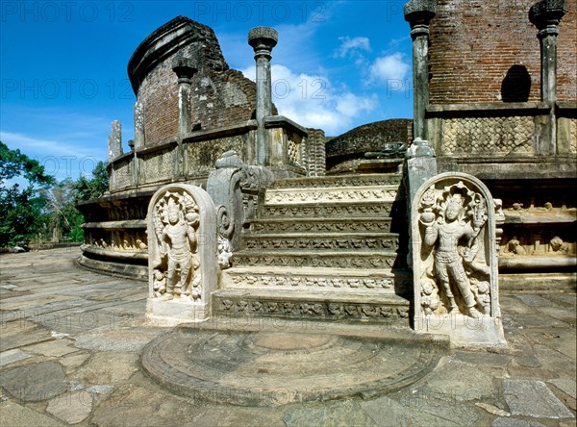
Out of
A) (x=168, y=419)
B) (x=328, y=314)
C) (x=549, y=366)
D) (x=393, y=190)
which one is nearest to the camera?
(x=168, y=419)

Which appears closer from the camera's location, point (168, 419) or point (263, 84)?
point (168, 419)

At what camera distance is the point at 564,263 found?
17.8ft

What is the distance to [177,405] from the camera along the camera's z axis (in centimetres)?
231

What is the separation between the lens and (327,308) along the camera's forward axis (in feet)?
11.6

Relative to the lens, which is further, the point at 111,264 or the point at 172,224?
the point at 111,264

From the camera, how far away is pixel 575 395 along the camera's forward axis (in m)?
2.28

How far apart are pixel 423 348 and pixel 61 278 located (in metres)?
7.16

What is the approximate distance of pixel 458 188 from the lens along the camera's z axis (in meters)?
3.23

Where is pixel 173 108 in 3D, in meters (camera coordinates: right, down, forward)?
(-4.42, -4.05, 15.76)

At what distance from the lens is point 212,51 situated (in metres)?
14.6

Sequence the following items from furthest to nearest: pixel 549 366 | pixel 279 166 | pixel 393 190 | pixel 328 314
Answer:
pixel 279 166, pixel 393 190, pixel 328 314, pixel 549 366

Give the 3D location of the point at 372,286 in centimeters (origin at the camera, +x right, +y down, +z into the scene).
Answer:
(78, 67, 378)

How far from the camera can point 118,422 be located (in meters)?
2.14

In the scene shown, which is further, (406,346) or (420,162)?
(420,162)

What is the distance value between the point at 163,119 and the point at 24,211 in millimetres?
13934

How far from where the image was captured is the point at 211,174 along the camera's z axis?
4.61 meters

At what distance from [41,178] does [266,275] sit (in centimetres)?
2894

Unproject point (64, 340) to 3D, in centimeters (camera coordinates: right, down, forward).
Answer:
(-194, 111, 356)

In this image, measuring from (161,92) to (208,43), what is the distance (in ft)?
10.6

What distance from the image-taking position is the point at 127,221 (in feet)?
26.1

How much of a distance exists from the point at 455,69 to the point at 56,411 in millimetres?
10524

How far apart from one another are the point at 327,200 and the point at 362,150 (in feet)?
41.8
